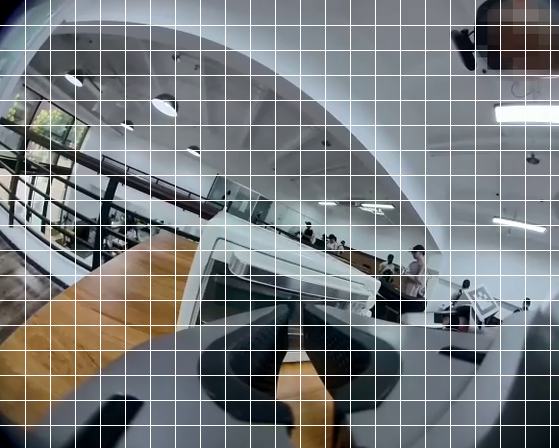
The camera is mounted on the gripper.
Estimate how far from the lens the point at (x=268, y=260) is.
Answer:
22.3 cm.
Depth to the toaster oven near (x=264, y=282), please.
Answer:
19.0 cm.
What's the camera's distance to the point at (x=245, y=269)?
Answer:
17.9 cm.
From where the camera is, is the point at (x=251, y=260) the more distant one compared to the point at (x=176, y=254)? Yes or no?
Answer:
No.
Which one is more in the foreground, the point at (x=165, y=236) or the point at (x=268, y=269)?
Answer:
The point at (x=268, y=269).
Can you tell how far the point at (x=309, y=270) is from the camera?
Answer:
26.2 cm.
